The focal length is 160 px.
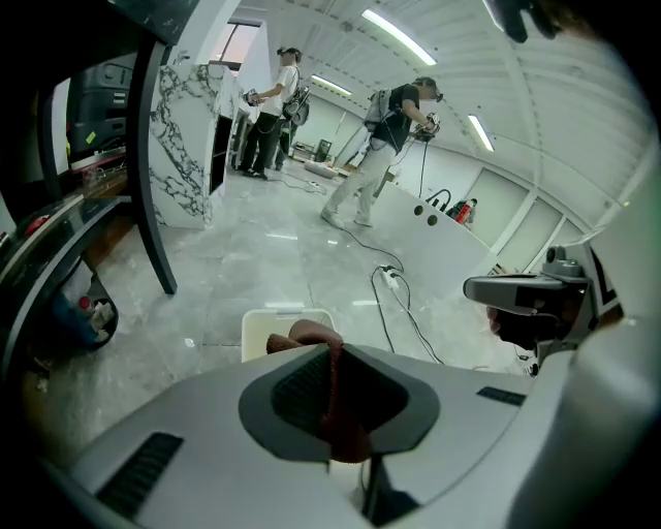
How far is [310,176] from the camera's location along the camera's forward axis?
10.616ft

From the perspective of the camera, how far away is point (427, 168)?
14.065ft

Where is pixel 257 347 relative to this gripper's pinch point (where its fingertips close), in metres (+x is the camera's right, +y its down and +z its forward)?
(-0.229, 0.192, 0.292)

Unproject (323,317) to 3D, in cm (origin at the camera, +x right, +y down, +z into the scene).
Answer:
(-2.9, 17.0, 47.9)

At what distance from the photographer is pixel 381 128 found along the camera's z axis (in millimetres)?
1005

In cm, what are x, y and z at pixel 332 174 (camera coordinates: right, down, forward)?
(-2.7, -245.7, 393.2)

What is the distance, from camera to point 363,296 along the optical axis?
838mm

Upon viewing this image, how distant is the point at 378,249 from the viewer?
4.669ft

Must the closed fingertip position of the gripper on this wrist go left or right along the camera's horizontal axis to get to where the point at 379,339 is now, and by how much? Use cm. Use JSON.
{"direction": "right", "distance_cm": 20.3}

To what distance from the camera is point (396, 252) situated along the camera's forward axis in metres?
1.548

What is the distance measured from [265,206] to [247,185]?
566 millimetres

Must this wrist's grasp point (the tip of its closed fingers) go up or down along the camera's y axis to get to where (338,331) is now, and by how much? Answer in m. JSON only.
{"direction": "down", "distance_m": 0.222}

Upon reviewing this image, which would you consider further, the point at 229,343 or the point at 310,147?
the point at 310,147

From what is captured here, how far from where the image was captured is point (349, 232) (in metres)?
1.452

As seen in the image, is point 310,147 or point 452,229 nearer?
point 452,229

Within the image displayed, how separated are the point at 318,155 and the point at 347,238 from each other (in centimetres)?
512.2

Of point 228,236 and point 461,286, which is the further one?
point 461,286

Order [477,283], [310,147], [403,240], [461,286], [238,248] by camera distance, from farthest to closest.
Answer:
1. [310,147]
2. [403,240]
3. [461,286]
4. [238,248]
5. [477,283]

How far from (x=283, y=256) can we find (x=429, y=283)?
129.5 cm

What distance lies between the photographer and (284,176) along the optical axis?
7.835 ft

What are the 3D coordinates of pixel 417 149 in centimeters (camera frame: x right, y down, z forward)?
(304.4, -413.1, 448.2)

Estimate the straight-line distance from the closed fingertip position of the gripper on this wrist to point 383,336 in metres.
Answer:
0.679

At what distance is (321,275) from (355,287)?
0.205 meters

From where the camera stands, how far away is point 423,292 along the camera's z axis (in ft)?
3.847

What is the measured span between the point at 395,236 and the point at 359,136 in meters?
1.073

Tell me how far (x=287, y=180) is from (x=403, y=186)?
4556mm

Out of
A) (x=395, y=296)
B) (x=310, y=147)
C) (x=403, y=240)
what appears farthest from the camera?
(x=310, y=147)
